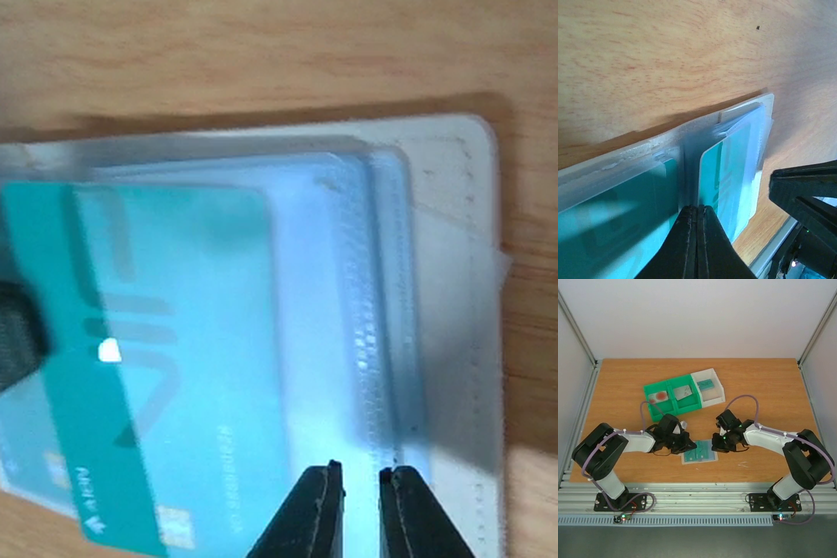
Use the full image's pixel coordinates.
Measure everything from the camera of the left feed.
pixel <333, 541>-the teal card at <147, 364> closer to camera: Pixel <333, 541>.
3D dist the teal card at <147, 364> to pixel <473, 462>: 6.4 cm.
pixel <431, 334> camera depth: 9.9 cm.
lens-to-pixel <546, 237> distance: 8.5 cm.
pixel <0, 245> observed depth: 14.4 cm.
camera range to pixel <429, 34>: 8.5 cm.
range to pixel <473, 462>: 10.4 cm.
